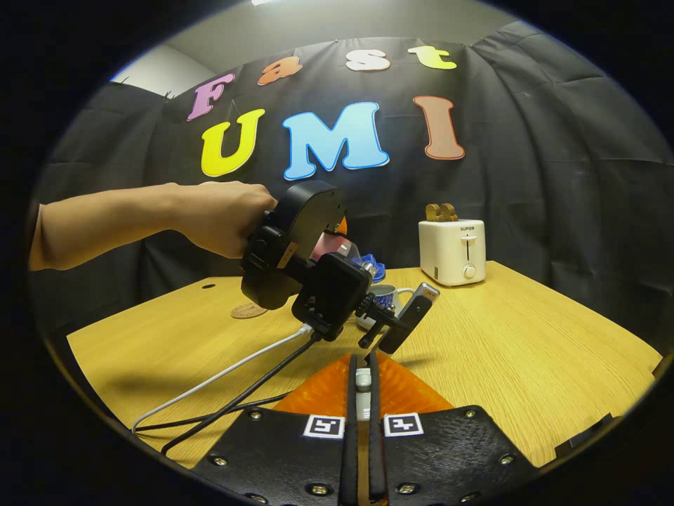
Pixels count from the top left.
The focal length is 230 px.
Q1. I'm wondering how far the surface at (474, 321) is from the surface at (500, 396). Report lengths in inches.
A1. 7.2 in.

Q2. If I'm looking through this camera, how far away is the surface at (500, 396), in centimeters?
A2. 13.2 cm.

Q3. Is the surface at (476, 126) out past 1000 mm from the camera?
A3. Nope.

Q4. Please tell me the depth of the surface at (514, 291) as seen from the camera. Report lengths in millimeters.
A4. 368 mm.

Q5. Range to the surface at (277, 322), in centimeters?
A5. 41.1 cm.

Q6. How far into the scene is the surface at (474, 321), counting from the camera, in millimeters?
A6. 299 mm.

